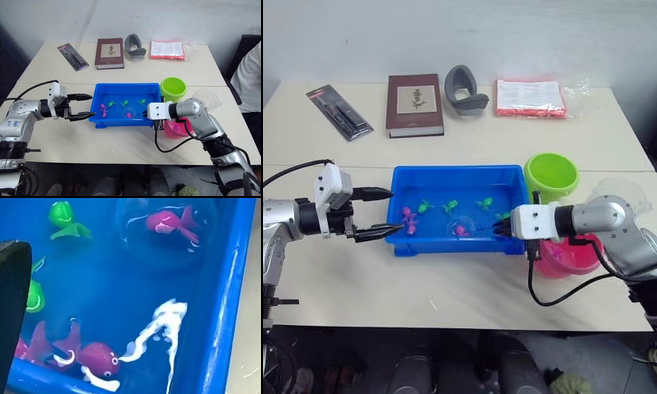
What is the depth value of the spot at column 164, row 355? (in cm)

About 22.0 cm.

How far is the spot at column 201, row 369 from me, looking through this camera? (in cm)

It's about 15.7 cm away.

Let me check the distance from the spot at column 201, row 369 to the spot at column 0, row 216. (in cm)

About 19.6 cm apart.

Who is nearer to the camera, the spot at column 0, row 216 or the spot at column 208, row 374?

That would be the spot at column 208, row 374.

At what distance from the camera does the spot at column 60, row 346 appear? (in cm)

It's 21.7 cm away.

